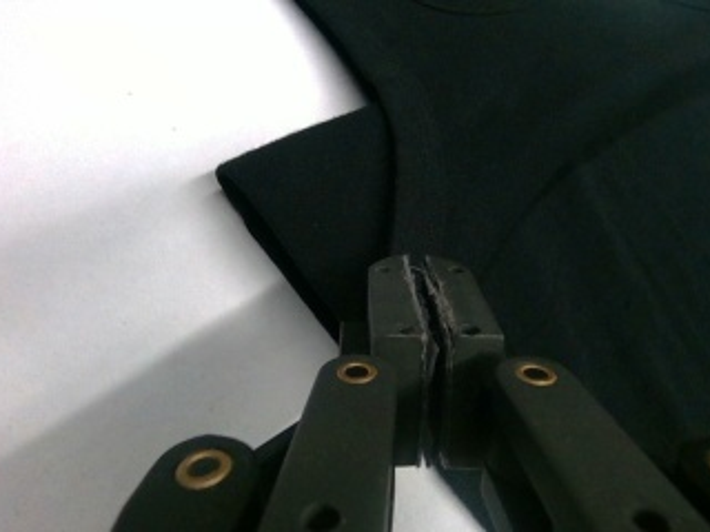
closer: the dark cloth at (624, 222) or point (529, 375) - point (529, 375)
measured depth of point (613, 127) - 23.0cm
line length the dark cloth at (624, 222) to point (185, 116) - 17.9cm
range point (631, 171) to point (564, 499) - 21.7cm
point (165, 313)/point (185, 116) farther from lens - point (185, 116)
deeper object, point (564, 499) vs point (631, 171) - point (631, 171)
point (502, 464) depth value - 7.0cm
